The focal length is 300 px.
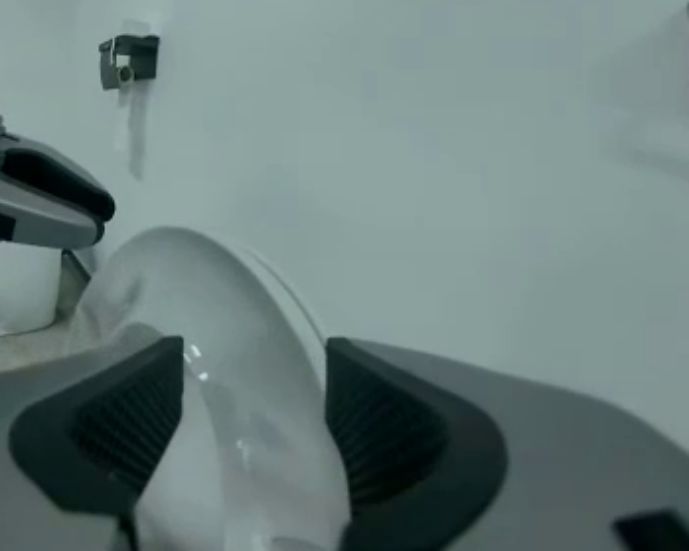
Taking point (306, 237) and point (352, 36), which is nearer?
point (352, 36)

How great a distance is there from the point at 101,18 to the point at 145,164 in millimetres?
702

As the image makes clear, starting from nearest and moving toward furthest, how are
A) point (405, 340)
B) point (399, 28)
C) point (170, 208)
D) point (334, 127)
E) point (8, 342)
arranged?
point (399, 28), point (334, 127), point (405, 340), point (170, 208), point (8, 342)

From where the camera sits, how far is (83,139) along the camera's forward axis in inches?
33.48

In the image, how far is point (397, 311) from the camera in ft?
1.516

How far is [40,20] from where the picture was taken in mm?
594

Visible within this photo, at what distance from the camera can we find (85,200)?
16.0 cm

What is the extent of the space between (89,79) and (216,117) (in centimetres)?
87.7

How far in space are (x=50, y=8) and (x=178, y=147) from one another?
1473mm

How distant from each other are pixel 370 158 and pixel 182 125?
0.467m

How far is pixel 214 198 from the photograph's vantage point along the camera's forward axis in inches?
22.78

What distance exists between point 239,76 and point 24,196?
0.481 metres

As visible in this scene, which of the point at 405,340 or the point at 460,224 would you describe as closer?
the point at 460,224

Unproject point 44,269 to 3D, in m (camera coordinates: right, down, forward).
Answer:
(-1.143, 0.061, 0.800)

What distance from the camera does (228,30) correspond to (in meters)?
0.417

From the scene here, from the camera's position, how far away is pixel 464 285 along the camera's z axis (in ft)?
1.335

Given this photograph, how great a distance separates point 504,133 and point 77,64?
5.211ft

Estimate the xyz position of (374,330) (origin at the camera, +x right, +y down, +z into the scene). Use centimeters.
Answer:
(4.6, 8.5, 49.2)

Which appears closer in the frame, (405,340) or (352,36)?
(352,36)

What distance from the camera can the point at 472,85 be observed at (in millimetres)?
318

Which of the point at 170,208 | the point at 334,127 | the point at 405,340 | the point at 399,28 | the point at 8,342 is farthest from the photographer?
the point at 8,342

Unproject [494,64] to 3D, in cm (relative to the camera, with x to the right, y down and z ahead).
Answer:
(19.5, -22.7, 29.8)

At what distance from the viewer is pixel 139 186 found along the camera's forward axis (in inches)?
28.05
